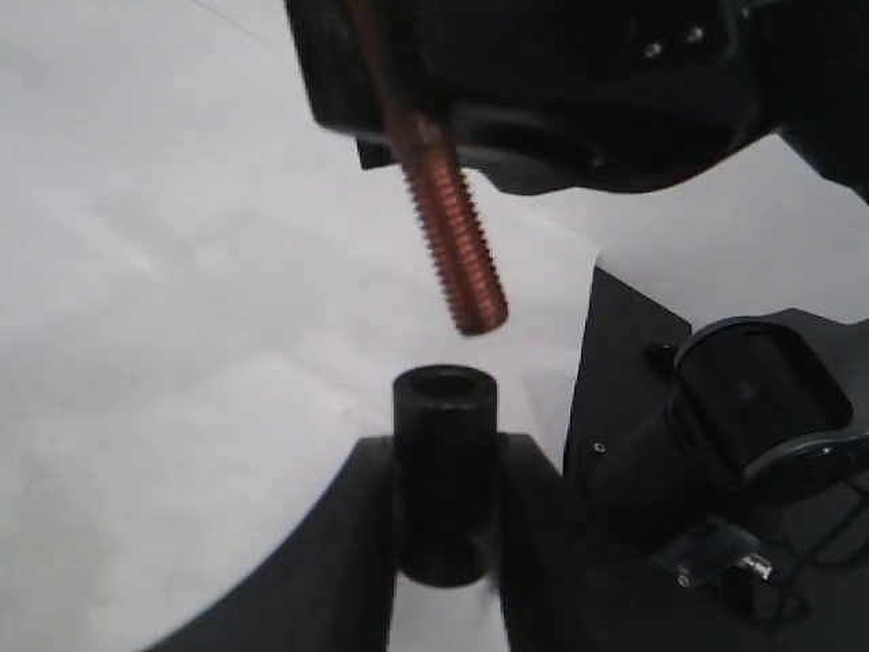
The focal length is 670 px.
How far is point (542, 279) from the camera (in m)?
0.63
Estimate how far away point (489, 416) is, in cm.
10.6
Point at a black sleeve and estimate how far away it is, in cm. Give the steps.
Pixel: (446, 457)
Endpoints: (446, 366), (446, 587)
Span in the image = 587 - 366 = 221 px
True span: about 3.5 cm
Depth = focal length * true span / span in the image = 670 * 3.5 / 221 = 10.6 cm
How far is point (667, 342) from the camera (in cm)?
67.7
